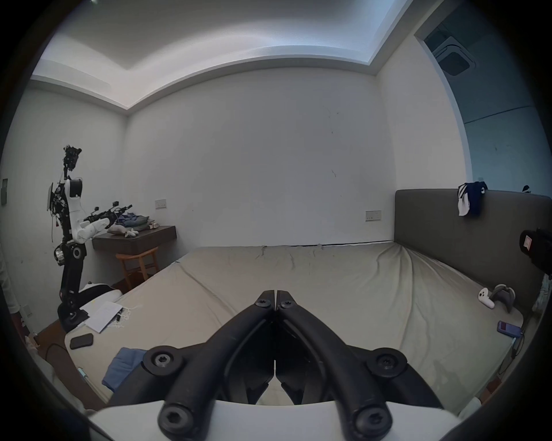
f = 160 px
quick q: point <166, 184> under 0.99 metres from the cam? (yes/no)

no

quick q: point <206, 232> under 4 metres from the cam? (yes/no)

yes

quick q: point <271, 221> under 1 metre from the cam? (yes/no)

no

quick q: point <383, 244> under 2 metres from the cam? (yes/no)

yes

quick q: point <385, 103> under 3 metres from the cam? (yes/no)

yes

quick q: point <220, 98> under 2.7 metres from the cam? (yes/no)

yes

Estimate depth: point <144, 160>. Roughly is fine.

1.4 metres

